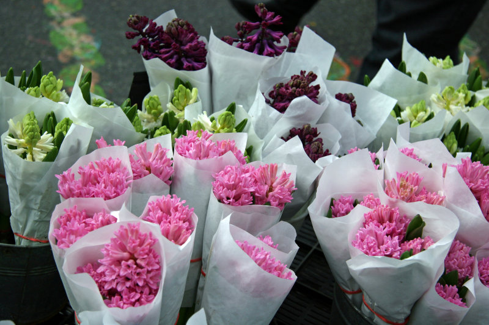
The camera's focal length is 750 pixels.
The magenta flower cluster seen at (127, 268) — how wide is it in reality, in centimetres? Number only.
11.9

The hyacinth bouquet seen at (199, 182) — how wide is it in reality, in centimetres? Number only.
12.6

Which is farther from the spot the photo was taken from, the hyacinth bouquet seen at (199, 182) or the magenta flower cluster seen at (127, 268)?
hyacinth bouquet

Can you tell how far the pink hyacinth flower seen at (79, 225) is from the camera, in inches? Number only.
44.4

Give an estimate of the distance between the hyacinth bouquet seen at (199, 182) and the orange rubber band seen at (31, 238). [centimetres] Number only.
31.9

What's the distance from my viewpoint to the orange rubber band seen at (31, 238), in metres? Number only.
1.327

